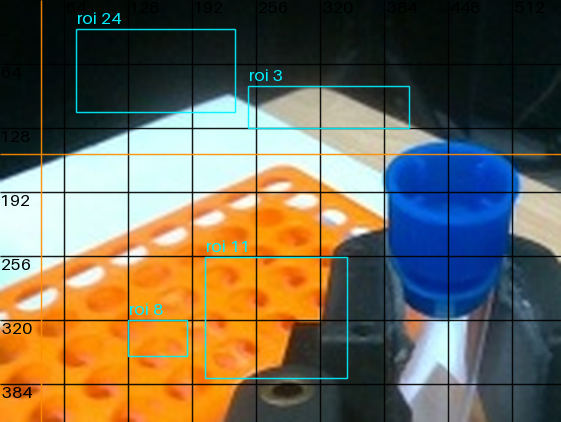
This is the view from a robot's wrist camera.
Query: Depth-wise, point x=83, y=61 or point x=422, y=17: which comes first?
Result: point x=83, y=61
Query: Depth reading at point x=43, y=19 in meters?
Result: 1.15
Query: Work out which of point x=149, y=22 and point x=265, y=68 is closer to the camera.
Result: point x=149, y=22
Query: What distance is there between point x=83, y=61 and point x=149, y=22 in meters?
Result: 0.15
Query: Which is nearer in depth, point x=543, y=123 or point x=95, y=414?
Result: point x=95, y=414
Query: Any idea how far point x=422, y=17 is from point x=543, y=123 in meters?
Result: 0.40
